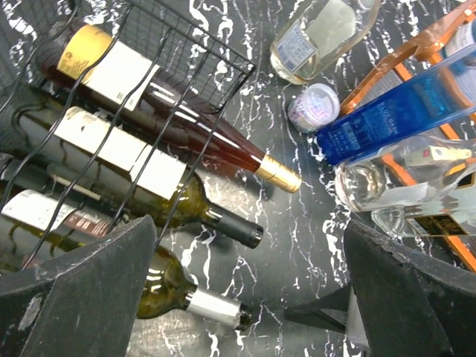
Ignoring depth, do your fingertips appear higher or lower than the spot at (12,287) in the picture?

Higher.

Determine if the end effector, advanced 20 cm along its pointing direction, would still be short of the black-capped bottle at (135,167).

No.

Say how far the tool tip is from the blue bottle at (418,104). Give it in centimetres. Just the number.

29.3

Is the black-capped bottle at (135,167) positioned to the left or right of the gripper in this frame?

left

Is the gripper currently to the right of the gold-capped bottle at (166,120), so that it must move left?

Yes.

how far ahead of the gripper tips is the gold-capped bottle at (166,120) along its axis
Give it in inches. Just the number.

7.6

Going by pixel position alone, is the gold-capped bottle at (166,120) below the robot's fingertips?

No.

